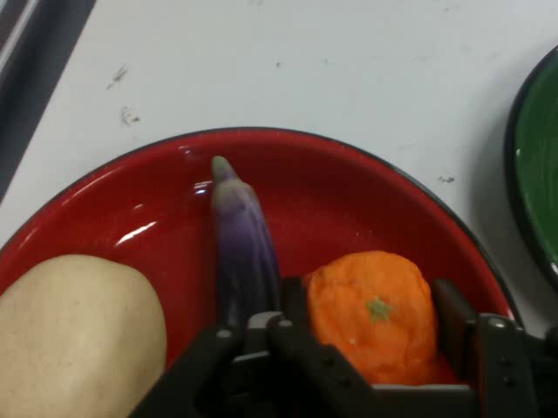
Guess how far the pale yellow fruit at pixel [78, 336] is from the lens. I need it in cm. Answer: Somewhere near 19.4 centimeters.
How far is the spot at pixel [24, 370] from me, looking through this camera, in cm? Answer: Roughly 18.6 centimeters from the viewpoint.
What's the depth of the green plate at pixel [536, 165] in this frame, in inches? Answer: Estimated at 9.7 inches.
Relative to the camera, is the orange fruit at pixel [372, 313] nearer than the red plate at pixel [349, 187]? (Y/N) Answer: Y.
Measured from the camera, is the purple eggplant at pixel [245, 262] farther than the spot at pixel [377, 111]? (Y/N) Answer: N.
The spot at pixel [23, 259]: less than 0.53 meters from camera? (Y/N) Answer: Y.
